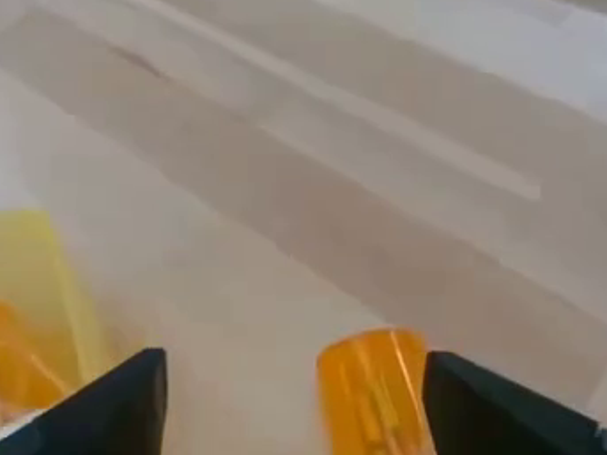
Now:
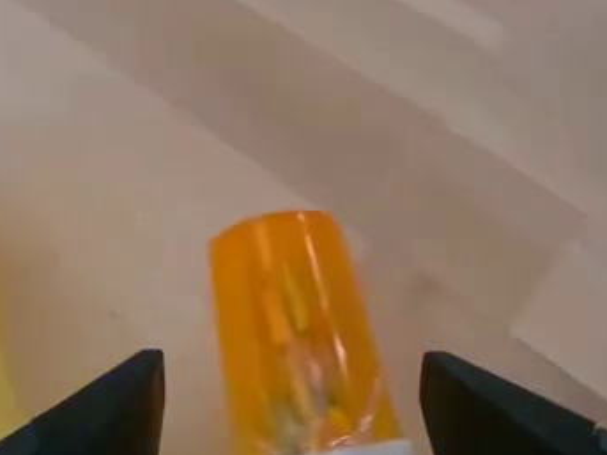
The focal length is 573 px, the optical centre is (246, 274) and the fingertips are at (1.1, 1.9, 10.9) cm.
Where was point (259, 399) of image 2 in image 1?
out of view
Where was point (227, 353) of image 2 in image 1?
[331, 449]
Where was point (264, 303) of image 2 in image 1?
[361, 407]
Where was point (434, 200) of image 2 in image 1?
[495, 325]
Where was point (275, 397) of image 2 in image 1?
out of view
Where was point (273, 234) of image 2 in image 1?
[370, 347]
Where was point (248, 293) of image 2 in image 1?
[351, 397]
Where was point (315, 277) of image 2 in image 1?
[406, 384]
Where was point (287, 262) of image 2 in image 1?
[382, 372]
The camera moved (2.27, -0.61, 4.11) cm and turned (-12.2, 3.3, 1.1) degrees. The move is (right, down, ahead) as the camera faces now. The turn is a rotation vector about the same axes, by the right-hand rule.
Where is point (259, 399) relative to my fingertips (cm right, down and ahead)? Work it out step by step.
Same point in image 1: out of view, so can't triangulate
Depth by eye ≈ 13.8 cm
Right of the camera = (x − centre x) × depth ÷ focal length = (259 − 246) × 13.8 ÷ 573 = 0.3 cm
Down from the camera = (y − centre y) × depth ÷ focal length = (399 − 274) × 13.8 ÷ 573 = 3.0 cm
Offset = (right, down, depth) − fingertips = (0.3, 3.0, 13.8) − (1.1, 1.9, 10.9) = (-0.8, 1.1, 2.9) cm
Between the fingers? no
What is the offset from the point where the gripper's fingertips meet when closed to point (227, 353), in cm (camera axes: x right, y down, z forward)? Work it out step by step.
Same point in image 1: (331, 449)
Lens distortion: small
Corrected for the turn = (331, 449) rotated by (12.2, -3.3, -1.1) degrees = (297, 320)
Shift in x = 297 − 227 = 70 px
Pixels from centre = 297 − 246 = 51 px
Depth = (focal length × move right − pixels from centre × move ahead) ÷ shift = (573 × 2.27 − 51 × 4.11) ÷ 70 = (1300.71 − 209.61) ÷ 70 = 1091.1 ÷ 70 = 15.6 cm
Right of the camera = (x − centre x) × depth ÷ focal length = (227 − 246) × 15.6 ÷ 573 = -0.5 cm
Down from the camera = (y − centre y) × depth ÷ focal length = (353 − 274) × 15.6 ÷ 573 = 2.2 cm
Offset = (right, down, depth) − fingertips = (-0.5, 2.2, 15.6) − (1.1, 1.9, 10.9) = (-1.6, 0.3, 4.7) cm
Between the fingers? no
